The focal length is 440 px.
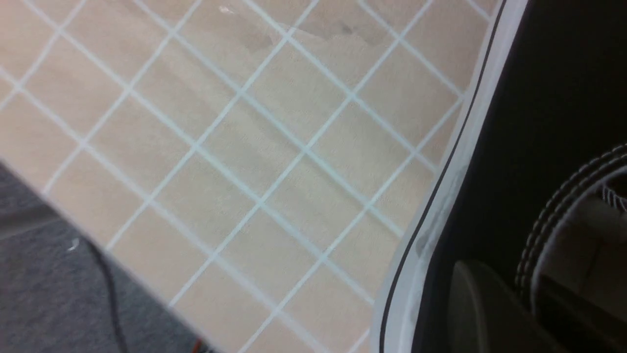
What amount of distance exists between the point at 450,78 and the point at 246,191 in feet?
0.43

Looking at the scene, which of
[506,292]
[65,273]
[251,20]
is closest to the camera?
[506,292]

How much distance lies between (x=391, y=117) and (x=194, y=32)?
0.394 ft

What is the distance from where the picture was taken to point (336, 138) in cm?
25.3

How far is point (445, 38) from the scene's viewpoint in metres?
0.25

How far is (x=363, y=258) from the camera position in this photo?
0.841 ft

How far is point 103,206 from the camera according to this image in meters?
0.25

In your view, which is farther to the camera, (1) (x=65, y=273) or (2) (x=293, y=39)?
(1) (x=65, y=273)

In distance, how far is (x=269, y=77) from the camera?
250 mm

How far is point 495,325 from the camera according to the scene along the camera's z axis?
8.7 centimetres

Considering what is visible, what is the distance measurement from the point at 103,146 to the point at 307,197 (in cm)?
11.9

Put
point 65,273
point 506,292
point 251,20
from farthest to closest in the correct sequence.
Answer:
point 65,273
point 251,20
point 506,292

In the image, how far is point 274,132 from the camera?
0.827ft

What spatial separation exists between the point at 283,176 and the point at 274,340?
9.5cm

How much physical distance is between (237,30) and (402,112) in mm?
104

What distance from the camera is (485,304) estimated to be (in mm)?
93

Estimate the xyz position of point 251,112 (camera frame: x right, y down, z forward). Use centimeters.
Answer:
(-3.7, -4.0, 25.1)

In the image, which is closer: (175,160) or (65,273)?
(175,160)

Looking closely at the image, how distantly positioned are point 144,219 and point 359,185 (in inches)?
4.92

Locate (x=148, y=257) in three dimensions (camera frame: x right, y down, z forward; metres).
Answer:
(-0.097, 0.044, 0.256)

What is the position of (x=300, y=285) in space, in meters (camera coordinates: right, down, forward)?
(-0.009, 0.060, 0.257)

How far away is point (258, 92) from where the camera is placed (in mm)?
251
